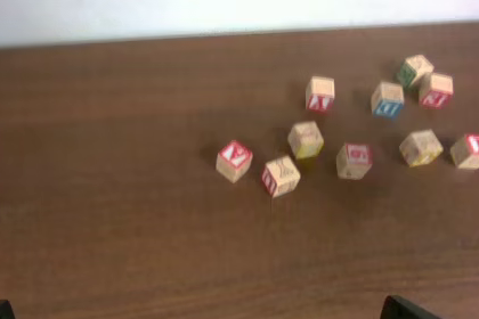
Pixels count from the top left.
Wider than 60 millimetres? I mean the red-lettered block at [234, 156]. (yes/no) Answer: No.
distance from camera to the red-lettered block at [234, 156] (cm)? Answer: Close to 42.5 centimetres.
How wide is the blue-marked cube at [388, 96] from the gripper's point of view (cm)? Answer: The blue-marked cube at [388, 96]: about 4.0 centimetres.
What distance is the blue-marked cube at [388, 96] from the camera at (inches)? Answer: I'd say 19.1 inches.
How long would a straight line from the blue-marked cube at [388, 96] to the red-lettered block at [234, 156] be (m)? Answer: Just about 0.233 metres.
